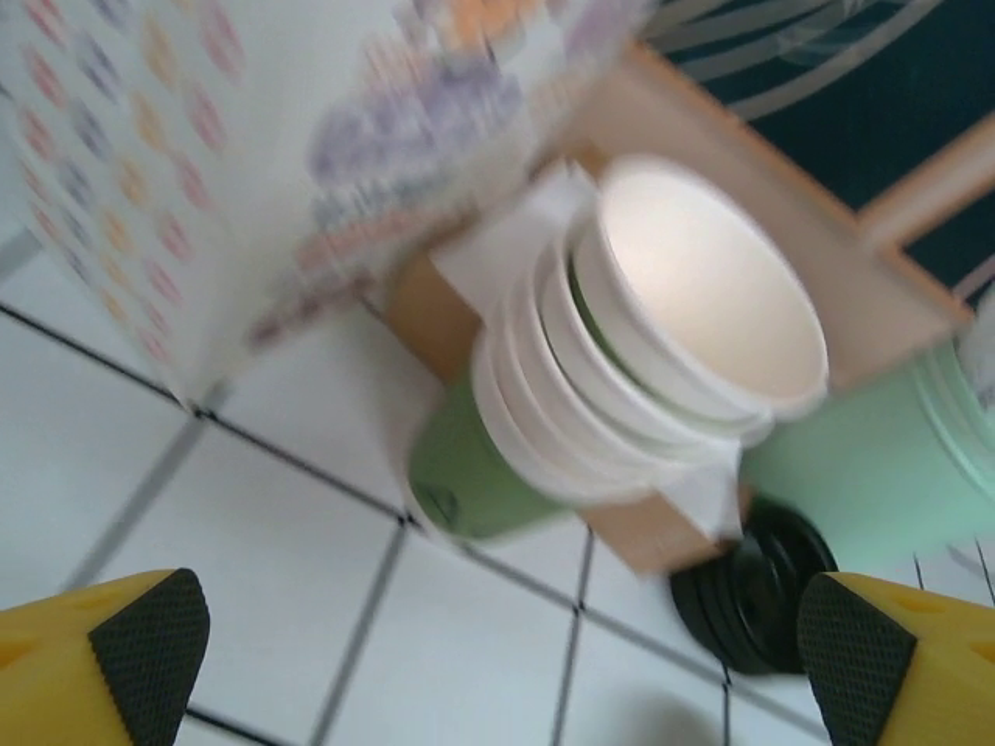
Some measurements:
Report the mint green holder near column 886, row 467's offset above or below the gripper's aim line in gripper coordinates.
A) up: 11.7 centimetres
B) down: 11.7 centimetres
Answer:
B
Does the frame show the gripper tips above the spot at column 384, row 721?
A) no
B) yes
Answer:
B
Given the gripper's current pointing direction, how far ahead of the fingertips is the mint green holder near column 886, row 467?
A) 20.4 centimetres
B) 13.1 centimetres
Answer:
A
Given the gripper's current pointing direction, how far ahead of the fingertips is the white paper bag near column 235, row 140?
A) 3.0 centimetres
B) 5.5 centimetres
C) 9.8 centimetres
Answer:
C
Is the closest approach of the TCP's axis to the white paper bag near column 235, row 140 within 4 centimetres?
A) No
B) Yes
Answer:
A
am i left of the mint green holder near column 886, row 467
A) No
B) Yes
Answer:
B
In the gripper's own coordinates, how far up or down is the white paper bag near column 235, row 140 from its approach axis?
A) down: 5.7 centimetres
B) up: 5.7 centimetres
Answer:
B
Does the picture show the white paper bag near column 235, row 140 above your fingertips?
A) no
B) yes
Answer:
B
